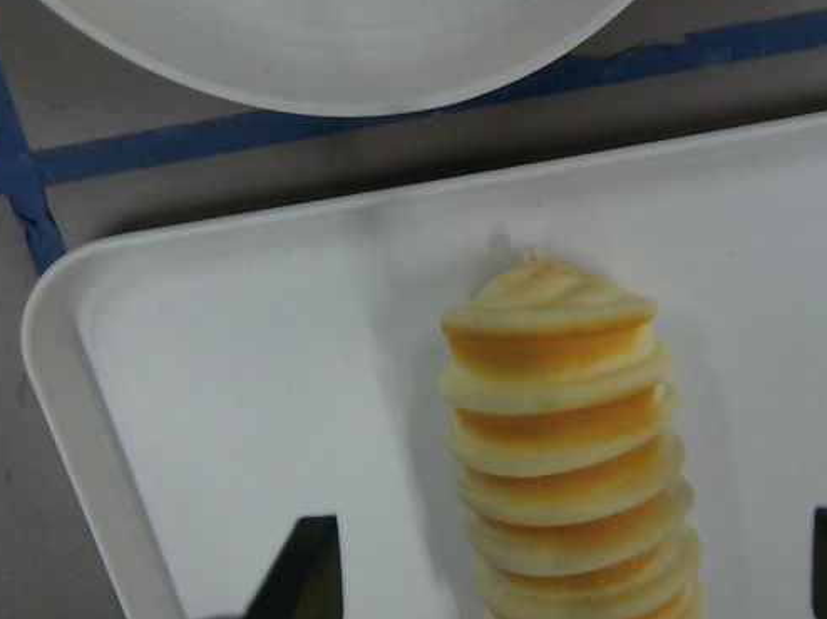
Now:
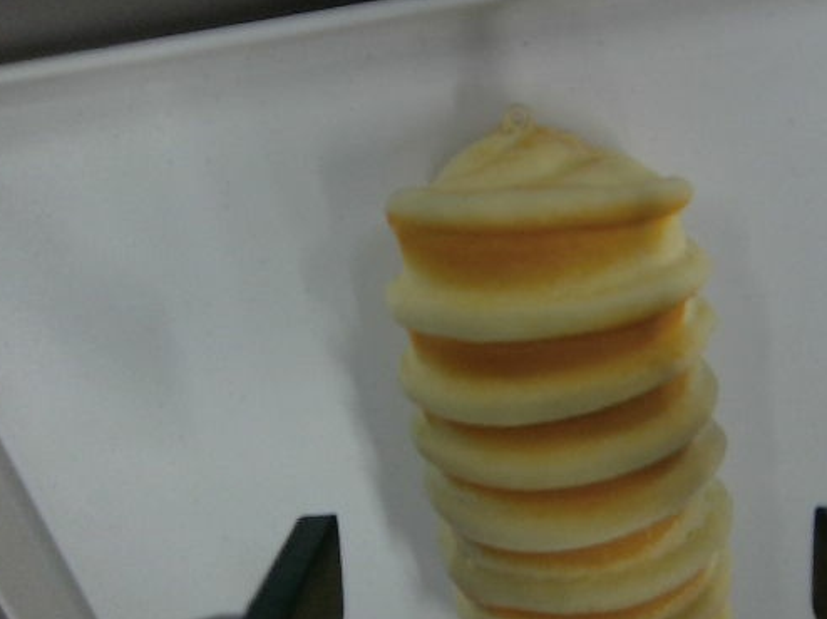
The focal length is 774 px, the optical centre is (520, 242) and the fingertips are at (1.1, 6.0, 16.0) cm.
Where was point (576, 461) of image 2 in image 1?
[577, 505]
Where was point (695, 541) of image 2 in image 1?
[672, 572]
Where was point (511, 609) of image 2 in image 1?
out of view
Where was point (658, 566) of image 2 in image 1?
[643, 591]
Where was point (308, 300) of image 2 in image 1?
[379, 385]
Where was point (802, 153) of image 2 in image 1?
[742, 277]
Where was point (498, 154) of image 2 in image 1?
[519, 282]
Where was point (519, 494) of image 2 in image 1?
[536, 530]
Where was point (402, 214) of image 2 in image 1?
[452, 325]
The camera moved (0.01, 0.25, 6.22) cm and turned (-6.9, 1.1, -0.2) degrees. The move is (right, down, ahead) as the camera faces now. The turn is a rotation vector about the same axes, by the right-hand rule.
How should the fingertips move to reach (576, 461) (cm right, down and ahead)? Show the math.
Match in image 1: (577, 505)
Lens distortion: small
Without the rotation = (577, 505) rotated by (6.9, -1.1, 0.2) degrees = (560, 405)
Parallax in y = 405 - 461 = -56 px
Pixels from centre = 405 - 242 = 163 px
Depth = (focal length * move down - pixels from centre * move ahead) / parallax = (774 * 0.25 - 163 * 6.22) / (-56) = (193.5 - 1013.86) / (-56) = -820.36 / (-56) = 14.6 cm
Right of the camera = (x - centre x) * depth / focal length = (576 - 520) * 14.6 / 774 = 1.1 cm
Down from the camera = (y - centre y) * depth / focal length = (461 - 242) * 14.6 / 774 = 4.1 cm
From the fingertips = (right, down, depth) - fingertips = (1.1, 4.1, 14.6) - (1.1, 6.0, 16.0) = (0.0, -1.9, -1.4) cm
Is that point where the fingertips would close? no
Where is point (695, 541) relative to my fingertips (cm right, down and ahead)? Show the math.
Match in image 1: (672, 572)
Lens distortion: small
Without the rotation = (672, 572) rotated by (6.9, -1.1, 0.2) degrees = (650, 466)
Parallax in y = 466 - 541 = -75 px
Pixels from centre = 466 - 242 = 224 px
Depth = (focal length * move down - pixels from centre * move ahead) / parallax = (774 * 0.25 - 224 * 6.22) / (-75) = (193.5 - 1393.28) / (-75) = -1199.78 / (-75) = 16.0 cm
Right of the camera = (x - centre x) * depth / focal length = (695 - 520) * 16.0 / 774 = 3.6 cm
Down from the camera = (y - centre y) * depth / focal length = (541 - 242) * 16.0 / 774 = 6.2 cm
From the fingertips = (right, down, depth) - fingertips = (3.6, 6.2, 16.0) - (1.1, 6.0, 16.0) = (2.5, 0.2, 0.0) cm
Is that point where the fingertips would close? maybe
